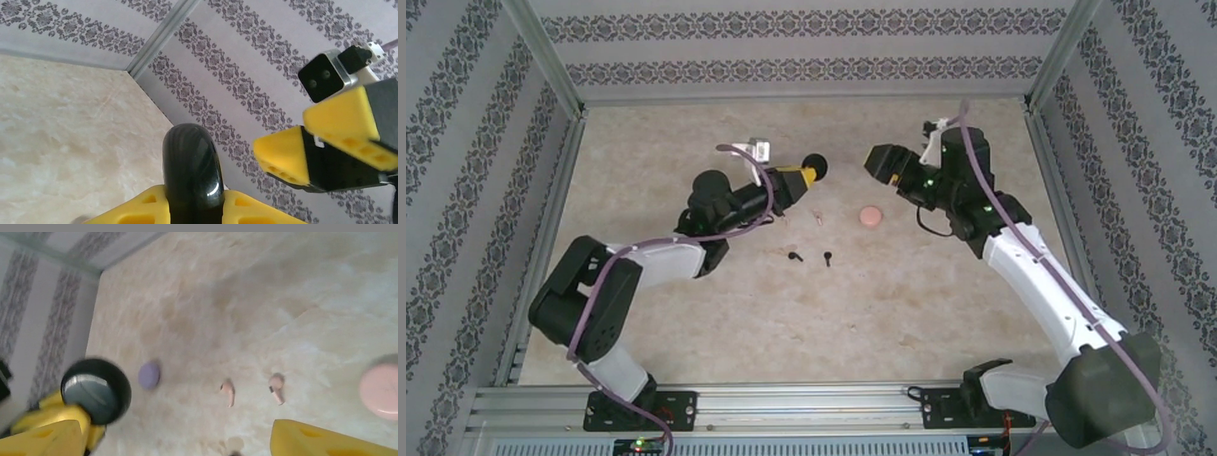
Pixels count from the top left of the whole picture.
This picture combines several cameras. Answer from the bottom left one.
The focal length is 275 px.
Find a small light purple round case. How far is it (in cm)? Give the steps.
Location: (148, 375)
Edge pixels: (149, 360), (149, 389)
Span in pixels = 389 − 360 = 29 px
Real span ≈ 5.4 cm
Depth = focal length × real span / span in pixels = 275 × 5.4 / 29 = 51.2 cm
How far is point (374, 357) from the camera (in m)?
0.268
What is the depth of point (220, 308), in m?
0.439
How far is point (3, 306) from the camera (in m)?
0.720
